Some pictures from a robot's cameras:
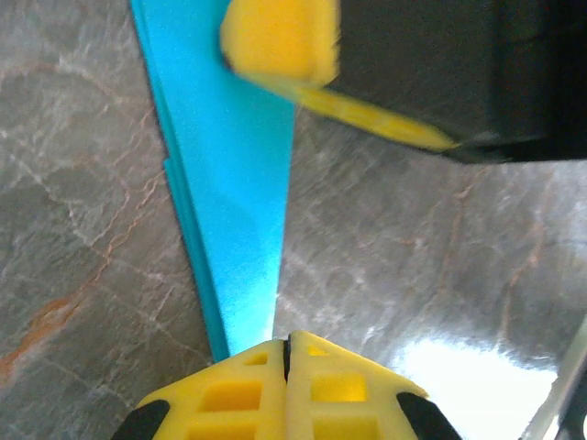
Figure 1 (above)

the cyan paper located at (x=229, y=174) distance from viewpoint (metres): 0.101
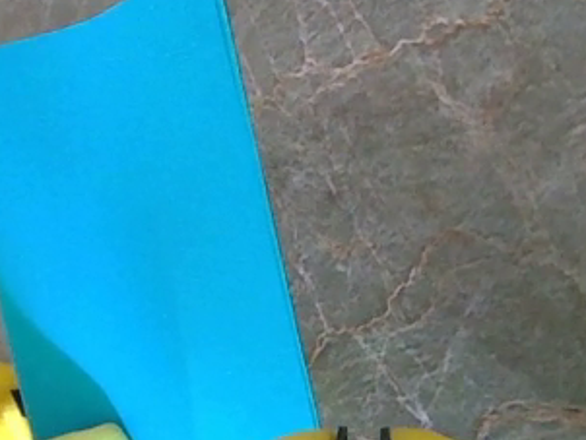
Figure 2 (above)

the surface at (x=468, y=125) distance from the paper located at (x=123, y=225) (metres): 0.089
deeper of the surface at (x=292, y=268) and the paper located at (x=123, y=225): paper located at (x=123, y=225)
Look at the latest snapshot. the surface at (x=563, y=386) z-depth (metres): 0.098
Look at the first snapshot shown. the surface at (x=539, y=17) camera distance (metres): 0.073
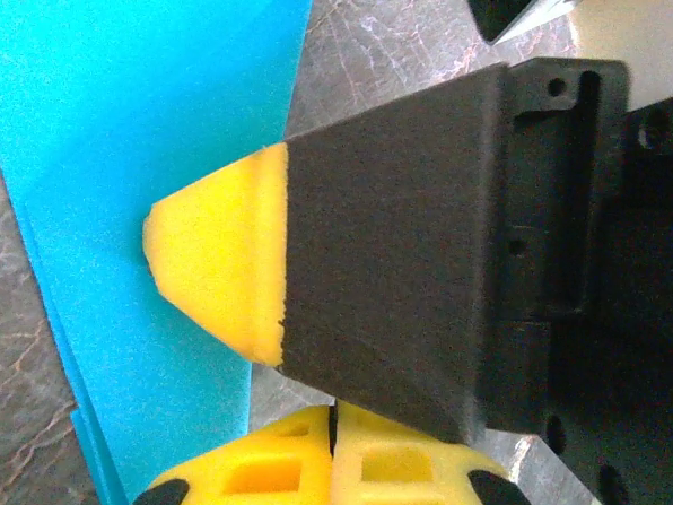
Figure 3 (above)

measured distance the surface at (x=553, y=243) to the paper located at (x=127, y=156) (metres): 0.083
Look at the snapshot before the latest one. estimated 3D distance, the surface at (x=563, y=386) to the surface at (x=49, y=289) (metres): 0.128
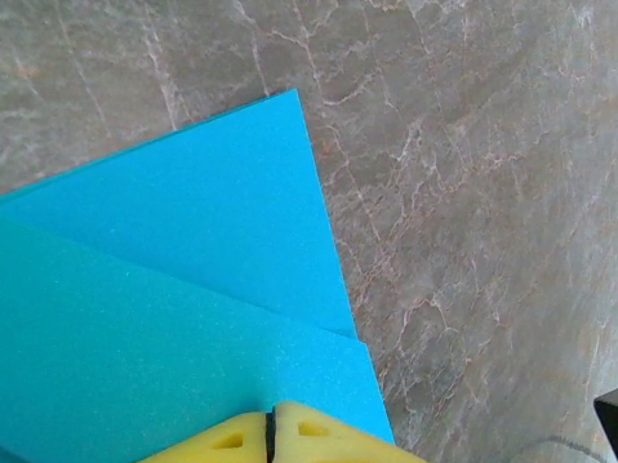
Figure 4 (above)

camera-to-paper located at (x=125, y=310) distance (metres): 0.071
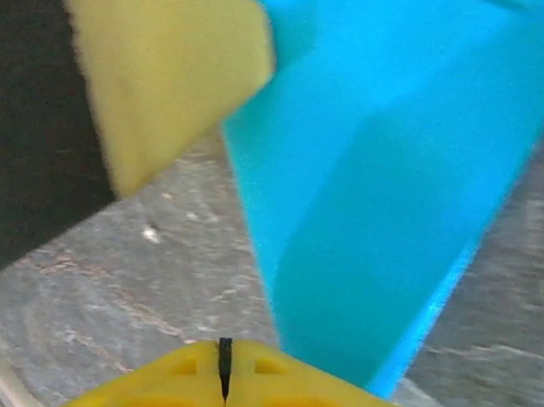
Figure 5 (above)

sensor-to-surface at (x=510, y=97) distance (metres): 0.073
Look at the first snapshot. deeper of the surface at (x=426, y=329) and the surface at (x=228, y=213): surface at (x=426, y=329)
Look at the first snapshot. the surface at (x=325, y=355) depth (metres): 0.079
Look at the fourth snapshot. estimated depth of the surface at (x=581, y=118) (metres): 0.248
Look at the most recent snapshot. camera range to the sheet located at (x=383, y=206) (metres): 0.089
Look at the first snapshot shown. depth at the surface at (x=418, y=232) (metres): 0.151
